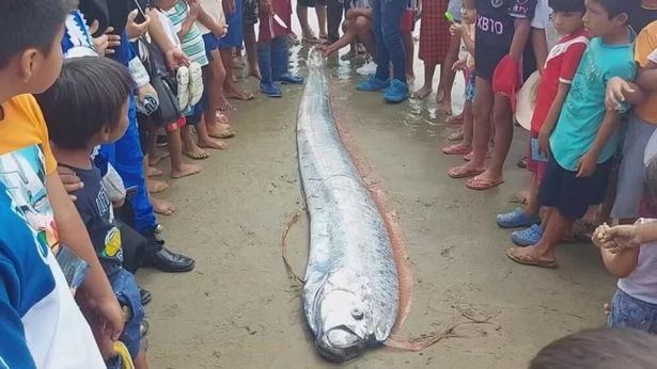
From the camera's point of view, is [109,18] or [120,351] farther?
[109,18]

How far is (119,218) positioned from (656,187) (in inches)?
86.9

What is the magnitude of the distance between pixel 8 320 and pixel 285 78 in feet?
19.5

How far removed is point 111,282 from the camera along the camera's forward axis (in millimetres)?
2449

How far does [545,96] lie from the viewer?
3863 millimetres

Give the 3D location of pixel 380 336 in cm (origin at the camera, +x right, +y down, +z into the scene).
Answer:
(23, 67, 310)

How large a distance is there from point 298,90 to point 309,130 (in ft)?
4.77

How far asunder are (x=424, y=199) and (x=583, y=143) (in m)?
1.32

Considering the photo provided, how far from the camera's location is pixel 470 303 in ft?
11.4

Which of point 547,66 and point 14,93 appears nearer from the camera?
point 14,93

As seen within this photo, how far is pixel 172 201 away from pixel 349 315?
6.35ft

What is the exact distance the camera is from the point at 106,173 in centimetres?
289

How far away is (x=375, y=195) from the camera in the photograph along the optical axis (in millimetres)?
4613

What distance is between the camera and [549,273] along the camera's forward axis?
12.2 feet

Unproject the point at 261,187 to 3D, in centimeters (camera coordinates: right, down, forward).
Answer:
(-46, 2, 479)

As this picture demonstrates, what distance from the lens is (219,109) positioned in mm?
6145

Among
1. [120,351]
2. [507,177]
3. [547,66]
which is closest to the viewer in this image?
[120,351]

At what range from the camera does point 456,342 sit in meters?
3.17

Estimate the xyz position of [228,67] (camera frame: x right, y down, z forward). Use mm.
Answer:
(-918, -1069, 6473)

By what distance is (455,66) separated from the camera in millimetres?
5355

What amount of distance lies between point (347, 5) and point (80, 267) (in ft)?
21.4

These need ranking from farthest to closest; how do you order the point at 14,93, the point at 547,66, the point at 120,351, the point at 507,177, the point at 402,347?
the point at 507,177
the point at 547,66
the point at 402,347
the point at 120,351
the point at 14,93

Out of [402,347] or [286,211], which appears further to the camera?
[286,211]
